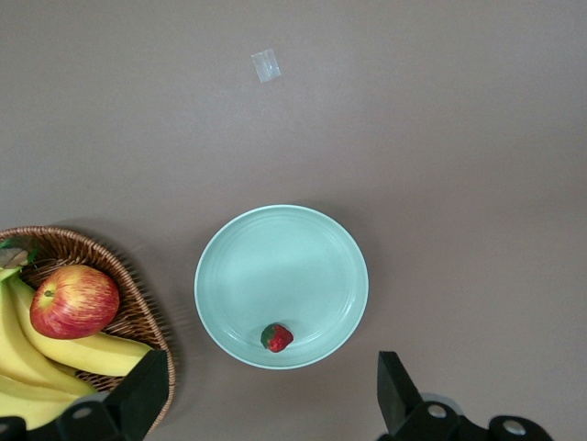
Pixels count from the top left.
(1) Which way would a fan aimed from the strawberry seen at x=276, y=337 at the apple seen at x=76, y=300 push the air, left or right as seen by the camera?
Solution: left
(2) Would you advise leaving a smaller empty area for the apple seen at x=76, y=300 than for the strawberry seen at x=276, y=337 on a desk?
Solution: no
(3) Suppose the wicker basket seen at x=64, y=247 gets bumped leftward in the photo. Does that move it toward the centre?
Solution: no
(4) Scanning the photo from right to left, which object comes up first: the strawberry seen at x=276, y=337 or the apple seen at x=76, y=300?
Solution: the strawberry
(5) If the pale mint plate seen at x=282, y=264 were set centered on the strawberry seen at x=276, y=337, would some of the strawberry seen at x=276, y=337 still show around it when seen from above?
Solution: no
